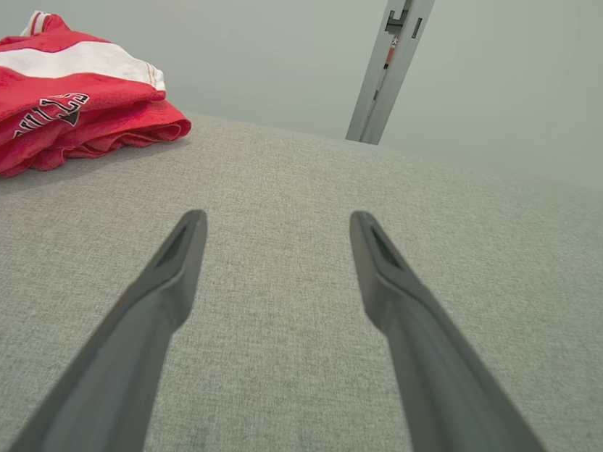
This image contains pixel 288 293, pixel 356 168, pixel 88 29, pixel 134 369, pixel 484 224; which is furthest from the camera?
pixel 88 29

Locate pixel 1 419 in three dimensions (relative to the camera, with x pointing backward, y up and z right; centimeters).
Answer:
(-14.4, -8.7, -13.3)

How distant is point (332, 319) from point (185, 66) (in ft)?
2.009

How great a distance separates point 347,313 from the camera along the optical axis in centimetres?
22.9

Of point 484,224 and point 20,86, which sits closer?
point 20,86

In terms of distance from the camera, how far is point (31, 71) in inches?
10.04

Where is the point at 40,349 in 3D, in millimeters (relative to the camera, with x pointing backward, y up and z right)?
(-168, -63, -131)

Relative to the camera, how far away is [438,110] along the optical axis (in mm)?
742

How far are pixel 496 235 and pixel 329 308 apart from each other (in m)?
0.194

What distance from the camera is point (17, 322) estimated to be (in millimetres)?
173

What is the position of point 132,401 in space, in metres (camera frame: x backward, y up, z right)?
(-0.061, -0.031, -0.030)

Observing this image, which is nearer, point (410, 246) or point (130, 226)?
point (130, 226)

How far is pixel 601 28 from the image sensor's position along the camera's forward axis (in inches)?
25.91

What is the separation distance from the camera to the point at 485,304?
26.2 centimetres

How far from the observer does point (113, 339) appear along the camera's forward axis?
63 mm

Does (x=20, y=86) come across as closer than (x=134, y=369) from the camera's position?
No

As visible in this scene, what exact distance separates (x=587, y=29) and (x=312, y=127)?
53.7 cm

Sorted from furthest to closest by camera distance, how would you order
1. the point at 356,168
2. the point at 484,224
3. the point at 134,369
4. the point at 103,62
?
the point at 356,168, the point at 484,224, the point at 103,62, the point at 134,369

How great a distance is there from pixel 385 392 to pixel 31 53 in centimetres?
36.2

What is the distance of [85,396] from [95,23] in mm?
749

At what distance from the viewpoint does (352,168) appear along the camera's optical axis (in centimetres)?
38.1

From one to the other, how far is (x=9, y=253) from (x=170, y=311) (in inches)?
7.73

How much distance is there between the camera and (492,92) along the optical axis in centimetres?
72.4
